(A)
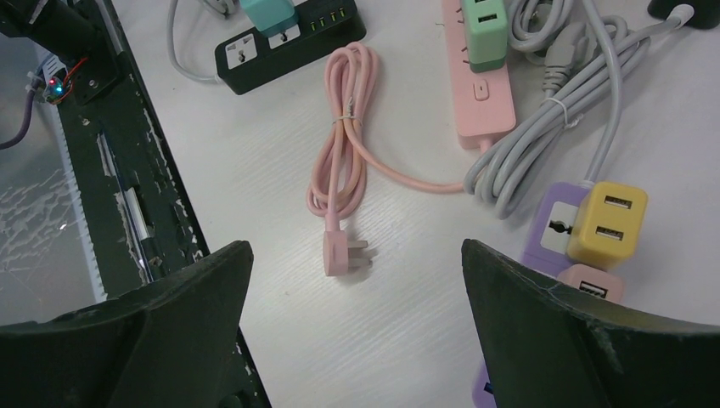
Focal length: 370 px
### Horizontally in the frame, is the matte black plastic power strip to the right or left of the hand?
Left

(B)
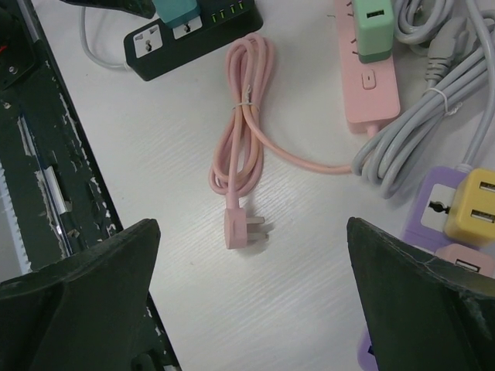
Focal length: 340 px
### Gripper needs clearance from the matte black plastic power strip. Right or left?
Right

